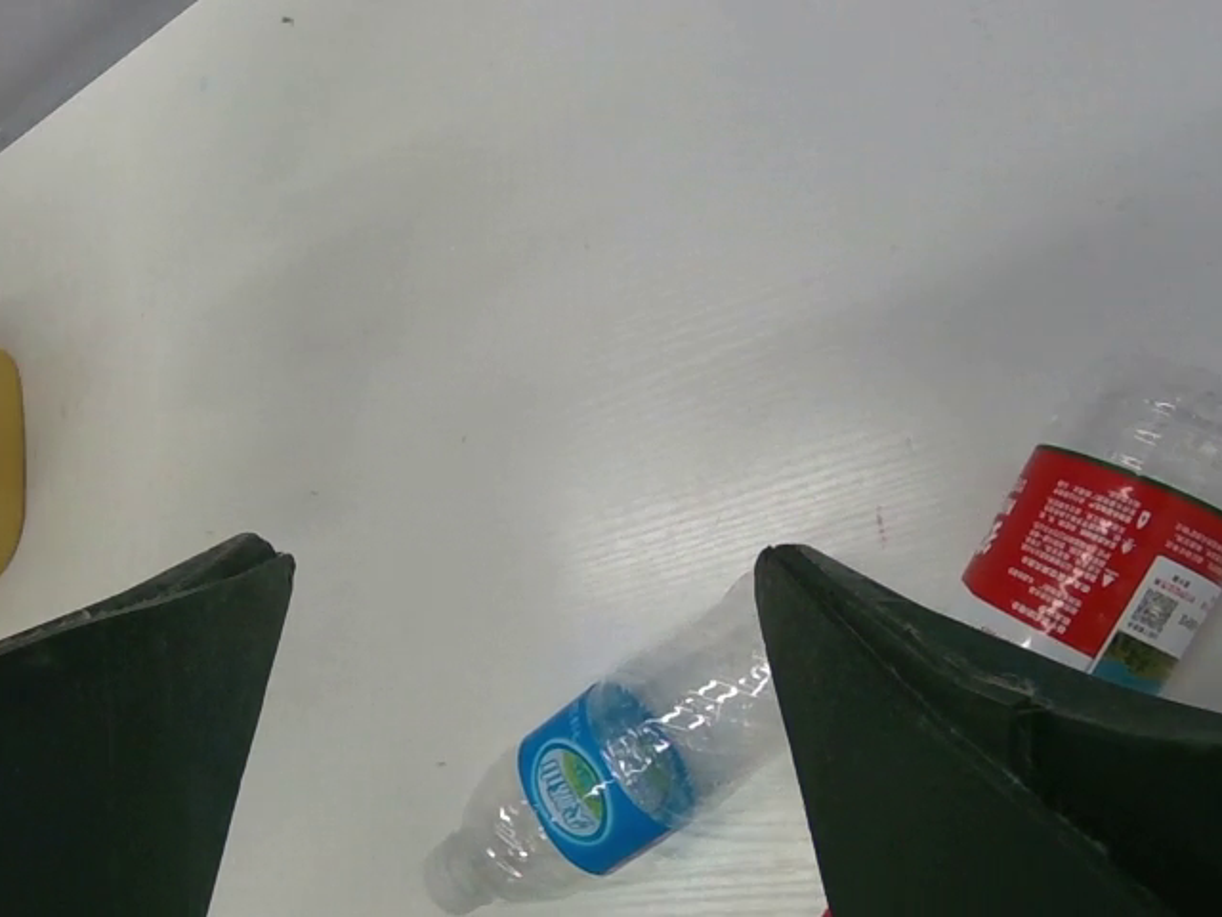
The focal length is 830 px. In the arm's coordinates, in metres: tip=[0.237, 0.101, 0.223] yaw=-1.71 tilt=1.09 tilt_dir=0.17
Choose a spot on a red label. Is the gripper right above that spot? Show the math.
Red label: pixel (1102, 545)
Going straight down, the gripper lands at: (800, 562)
Error right in the image ≈ 0.100 m
Error up in the image ≈ 0.005 m
Image right, in the arm's axes = (cos(yaw), sin(yaw)) = (cos(-1.71), sin(-1.71)) = (-0.139, -0.990)
Image up, in the arm's axes = (-sin(yaw), cos(yaw)) = (0.990, -0.139)
Move = error right * image right + error up * image up = 0.100 * (-0.139, -0.990) + 0.005 * (0.990, -0.139) = (-0.009, -0.100) m
Goal = tip + move = (0.237, 0.101) + (-0.009, -0.100) = (0.228, 0.001) m
Length of the move = sqrt((-0.009)^2 + (-0.100)^2) = 0.100 m
Lined up (within 0.02 m)? 0.100 >= 0.02, so no
